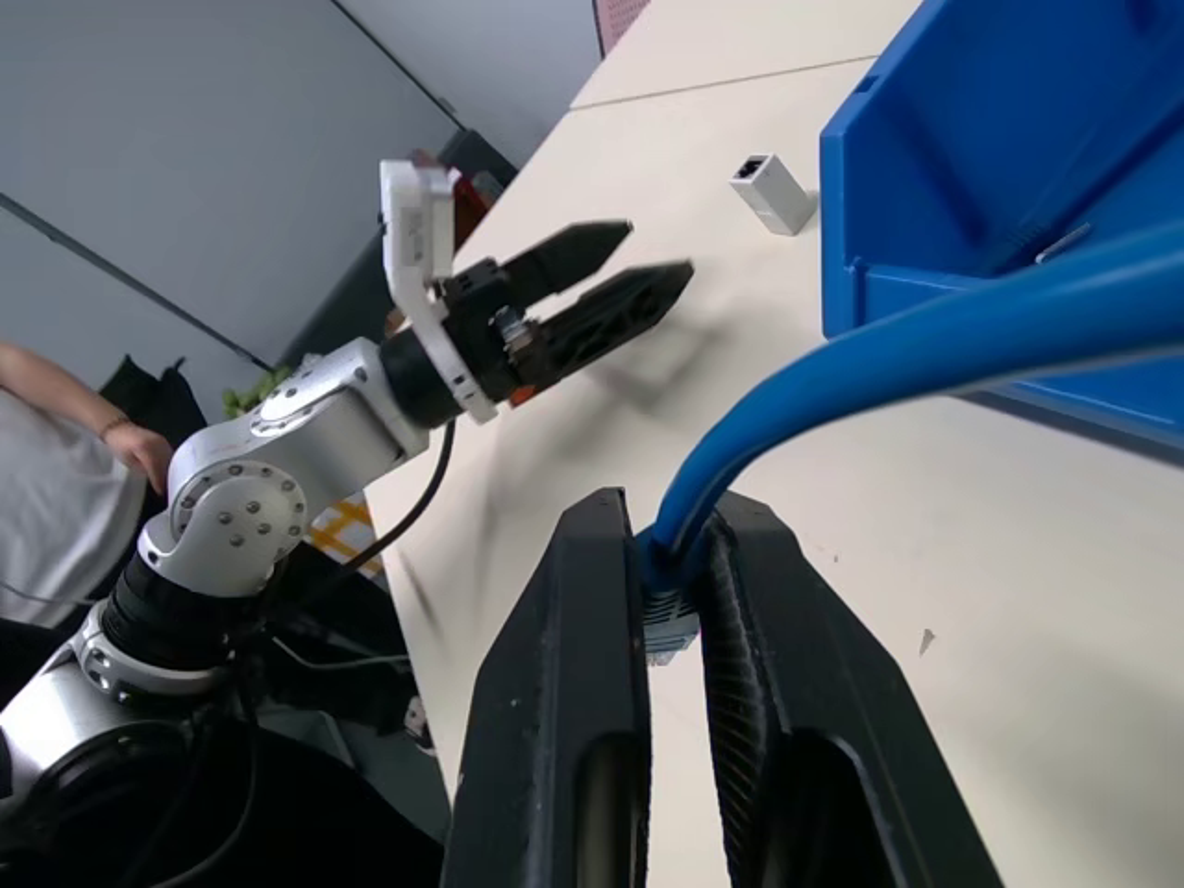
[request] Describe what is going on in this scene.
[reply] Black gripper fingers in the foreground hold the end of a blue cable over a pale tabletop, with a blue bin at the right and a small white block with a socket in its end beside it. On the left, a silver and black robot arm reaches over the table with its own black gripper open. Behind that arm, part of a person in a light top can be seen near a grey wall or set of panels.
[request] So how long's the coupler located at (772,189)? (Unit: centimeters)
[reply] 3.9
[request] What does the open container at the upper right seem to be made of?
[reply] It seems to be made of hard plastic.
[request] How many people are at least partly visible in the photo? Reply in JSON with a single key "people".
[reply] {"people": 1}
